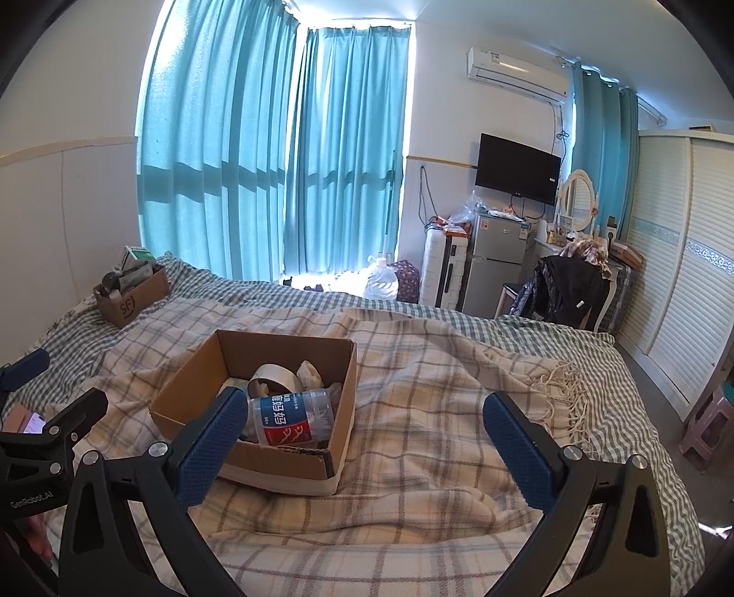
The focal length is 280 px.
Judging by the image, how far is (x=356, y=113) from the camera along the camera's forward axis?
75.87 inches

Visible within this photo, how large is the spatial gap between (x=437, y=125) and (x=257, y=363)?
2183 mm

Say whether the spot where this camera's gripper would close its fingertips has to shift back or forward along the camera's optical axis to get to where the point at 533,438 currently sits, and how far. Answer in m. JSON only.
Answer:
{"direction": "back", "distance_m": 0.057}

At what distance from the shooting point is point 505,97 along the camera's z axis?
5.224ft

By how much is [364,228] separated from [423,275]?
70.9 cm

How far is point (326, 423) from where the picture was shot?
284 millimetres

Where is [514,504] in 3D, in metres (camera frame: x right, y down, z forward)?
(0.174, 0.231, 0.240)

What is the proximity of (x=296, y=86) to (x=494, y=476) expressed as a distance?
262.4 cm

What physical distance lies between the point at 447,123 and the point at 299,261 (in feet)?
5.67

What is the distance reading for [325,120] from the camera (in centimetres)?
196.2

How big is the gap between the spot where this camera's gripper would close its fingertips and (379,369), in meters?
0.35

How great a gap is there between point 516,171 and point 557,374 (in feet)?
6.61

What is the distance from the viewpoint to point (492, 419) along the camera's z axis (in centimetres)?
9.7

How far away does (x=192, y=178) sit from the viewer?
1.02m

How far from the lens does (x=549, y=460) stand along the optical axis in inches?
2.41

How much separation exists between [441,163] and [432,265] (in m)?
0.85

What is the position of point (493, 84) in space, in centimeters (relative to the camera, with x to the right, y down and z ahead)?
(101.8, -179.4, 156.1)

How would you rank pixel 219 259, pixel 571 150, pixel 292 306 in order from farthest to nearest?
pixel 571 150 > pixel 219 259 > pixel 292 306

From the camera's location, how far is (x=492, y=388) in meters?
0.42

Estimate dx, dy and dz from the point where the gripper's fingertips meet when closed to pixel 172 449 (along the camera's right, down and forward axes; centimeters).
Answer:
(-5.7, 0.4, -6.9)

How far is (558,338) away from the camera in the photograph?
54.9 centimetres

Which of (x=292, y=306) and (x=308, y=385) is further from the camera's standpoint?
(x=292, y=306)

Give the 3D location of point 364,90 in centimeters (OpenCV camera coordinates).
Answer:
(-1.9, -178.4, 182.2)

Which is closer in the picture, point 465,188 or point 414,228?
point 465,188

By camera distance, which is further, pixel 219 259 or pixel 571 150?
pixel 571 150

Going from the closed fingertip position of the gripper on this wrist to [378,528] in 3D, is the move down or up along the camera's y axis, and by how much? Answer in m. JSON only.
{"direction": "down", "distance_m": 0.182}

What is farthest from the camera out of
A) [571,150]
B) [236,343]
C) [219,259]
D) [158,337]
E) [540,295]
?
[571,150]
